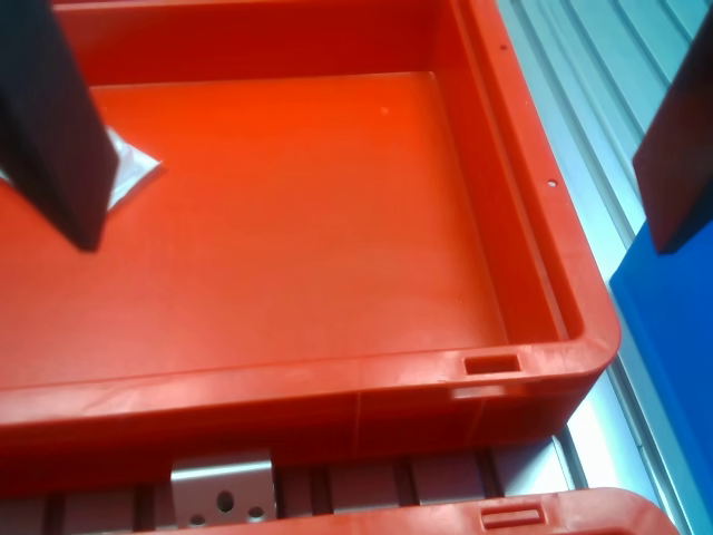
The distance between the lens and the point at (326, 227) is 405 millimeters.
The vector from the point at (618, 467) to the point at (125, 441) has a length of 226 millimeters.
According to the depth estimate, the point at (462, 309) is 377 millimeters from the camera.
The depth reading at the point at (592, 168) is 443 millimeters.
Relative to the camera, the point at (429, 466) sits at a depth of 325 millimeters.
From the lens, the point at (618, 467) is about 329 millimeters away.
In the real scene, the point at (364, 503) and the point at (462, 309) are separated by 119 millimeters, point to point.
